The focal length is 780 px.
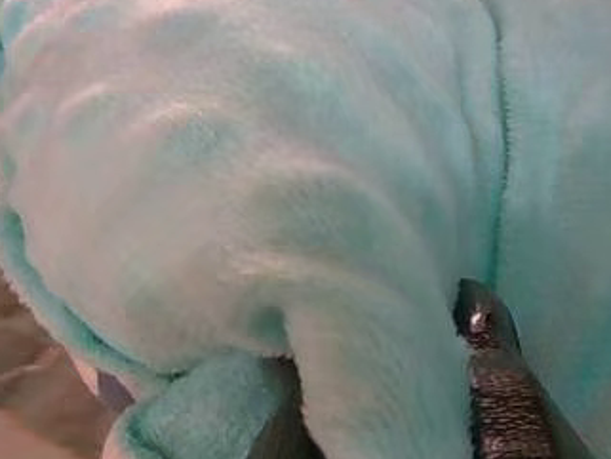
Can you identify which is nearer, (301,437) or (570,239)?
(301,437)

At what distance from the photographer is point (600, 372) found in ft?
0.329

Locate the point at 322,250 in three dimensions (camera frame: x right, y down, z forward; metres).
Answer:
(0.002, 0.002, 0.071)

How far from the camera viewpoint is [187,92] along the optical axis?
0.095 m

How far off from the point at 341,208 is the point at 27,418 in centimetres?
80.7

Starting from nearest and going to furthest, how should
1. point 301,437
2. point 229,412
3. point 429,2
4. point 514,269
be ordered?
point 301,437 < point 229,412 < point 514,269 < point 429,2

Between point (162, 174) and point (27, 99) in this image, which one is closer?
point (162, 174)

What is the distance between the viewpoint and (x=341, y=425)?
0.060 metres

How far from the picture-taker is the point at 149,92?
10.0 cm

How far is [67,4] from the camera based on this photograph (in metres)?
0.141

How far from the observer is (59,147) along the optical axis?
4.37 inches

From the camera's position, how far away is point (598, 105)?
122mm

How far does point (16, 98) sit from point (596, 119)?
98mm

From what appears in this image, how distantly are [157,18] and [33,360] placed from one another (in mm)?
801

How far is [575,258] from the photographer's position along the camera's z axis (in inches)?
4.26

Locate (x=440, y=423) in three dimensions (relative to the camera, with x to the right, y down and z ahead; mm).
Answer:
(11, 16, 61)

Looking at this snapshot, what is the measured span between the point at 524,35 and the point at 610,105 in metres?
0.019

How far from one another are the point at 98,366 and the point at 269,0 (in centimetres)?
5.7

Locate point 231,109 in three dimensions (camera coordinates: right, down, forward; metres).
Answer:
(-0.008, -0.013, 0.090)

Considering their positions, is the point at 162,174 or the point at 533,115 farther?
the point at 533,115

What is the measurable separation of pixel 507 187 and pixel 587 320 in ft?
0.076

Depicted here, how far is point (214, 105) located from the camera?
91 millimetres

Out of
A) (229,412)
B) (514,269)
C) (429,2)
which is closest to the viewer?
(229,412)
